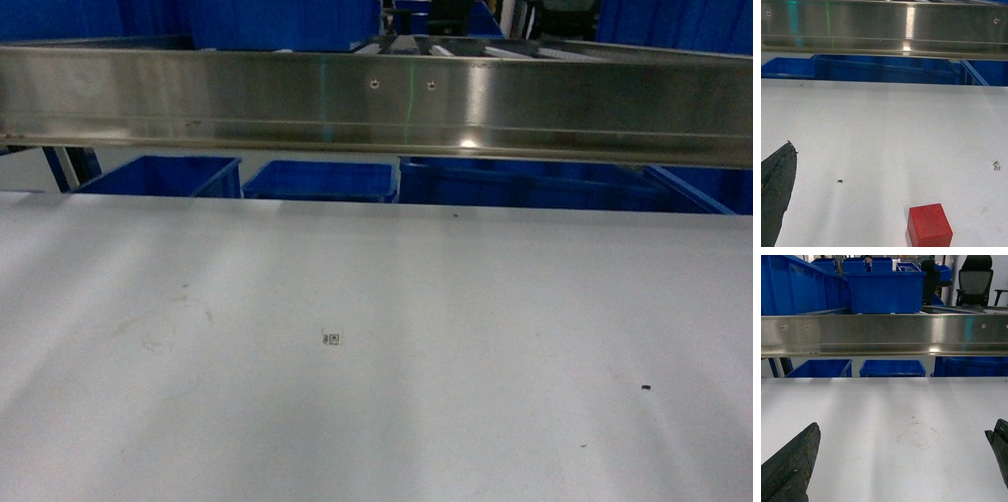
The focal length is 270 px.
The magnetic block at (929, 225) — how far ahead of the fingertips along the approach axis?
8.2 cm.
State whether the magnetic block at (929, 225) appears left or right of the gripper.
Right.
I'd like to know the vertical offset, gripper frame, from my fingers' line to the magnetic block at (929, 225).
16.9 cm down.
